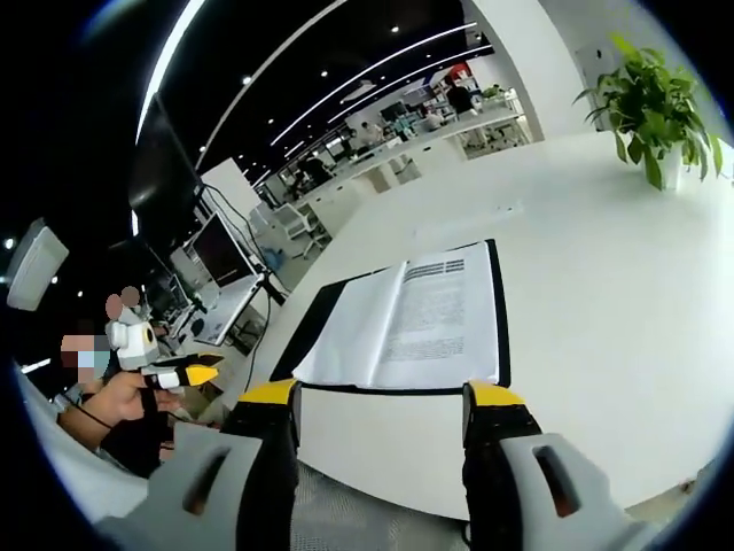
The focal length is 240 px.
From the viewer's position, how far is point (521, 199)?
20.14 inches

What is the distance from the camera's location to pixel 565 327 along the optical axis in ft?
0.777

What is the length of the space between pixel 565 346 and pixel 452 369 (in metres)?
0.152

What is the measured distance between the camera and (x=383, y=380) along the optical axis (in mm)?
330

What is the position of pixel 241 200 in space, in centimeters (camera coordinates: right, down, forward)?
(-259.3, -154.2, 393.6)

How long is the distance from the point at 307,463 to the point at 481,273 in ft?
1.373

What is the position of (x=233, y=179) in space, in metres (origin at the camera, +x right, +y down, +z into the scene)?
(-2.836, -2.000, 3.876)

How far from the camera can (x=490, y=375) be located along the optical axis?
0.812ft

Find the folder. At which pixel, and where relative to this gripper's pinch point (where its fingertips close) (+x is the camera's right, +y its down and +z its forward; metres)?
(501, 323), offset (0.169, -0.003, 0.176)

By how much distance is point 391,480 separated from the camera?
21.1cm

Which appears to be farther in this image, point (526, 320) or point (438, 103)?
point (438, 103)

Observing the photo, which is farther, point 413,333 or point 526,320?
point 413,333

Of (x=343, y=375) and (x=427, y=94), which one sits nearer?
(x=343, y=375)

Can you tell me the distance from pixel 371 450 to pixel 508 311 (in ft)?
0.881

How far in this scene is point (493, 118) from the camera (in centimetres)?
181.2

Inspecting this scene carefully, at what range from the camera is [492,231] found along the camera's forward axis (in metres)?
0.479

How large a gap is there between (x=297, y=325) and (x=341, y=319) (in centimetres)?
16.5

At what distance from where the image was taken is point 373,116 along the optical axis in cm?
481.8
